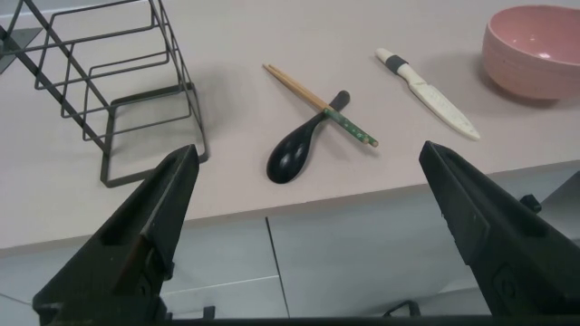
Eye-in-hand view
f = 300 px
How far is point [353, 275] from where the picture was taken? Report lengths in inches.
It's roughly 21.9 inches from the lens.
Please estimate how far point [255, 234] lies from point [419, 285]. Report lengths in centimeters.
It comes to 52.8 centimeters.
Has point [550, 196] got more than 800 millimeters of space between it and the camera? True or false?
false
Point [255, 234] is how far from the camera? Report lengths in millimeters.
Maybe 360 millimeters.
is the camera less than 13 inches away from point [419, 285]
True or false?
false
